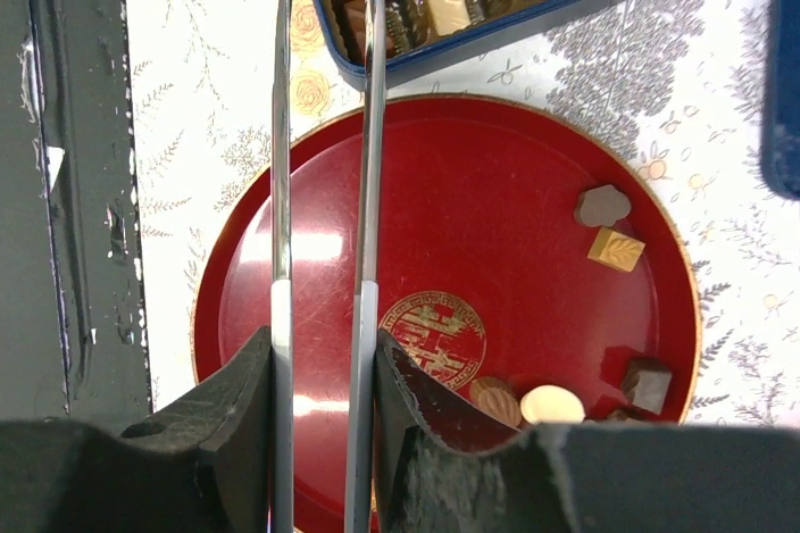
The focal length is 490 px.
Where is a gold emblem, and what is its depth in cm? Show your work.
Location: (431, 321)
Opposite edges: (407, 298), (477, 368)
Size in the image = √((477 − 407)² + (368 − 298)²) = 99 px
True size ≈ 6.5 cm
Depth = focal length × true size / size in the image = 490 × 6.5 / 99 = 32.2 cm
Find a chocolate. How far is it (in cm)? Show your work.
Location: (646, 383)
Opposite edges: (637, 407), (656, 360)
Size in the image = √((656 − 637)² + (407 − 360)²) = 51 px
True size ≈ 3.1 cm
Depth = focal length × true size / size in the image = 490 × 3.1 / 51 = 29.8 cm
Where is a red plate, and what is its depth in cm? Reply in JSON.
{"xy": [491, 167], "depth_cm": 29.7}
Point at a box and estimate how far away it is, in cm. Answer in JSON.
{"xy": [477, 39], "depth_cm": 25.4}
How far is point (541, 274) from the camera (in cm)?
30.4
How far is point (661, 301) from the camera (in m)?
0.292
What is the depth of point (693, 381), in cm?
28.2
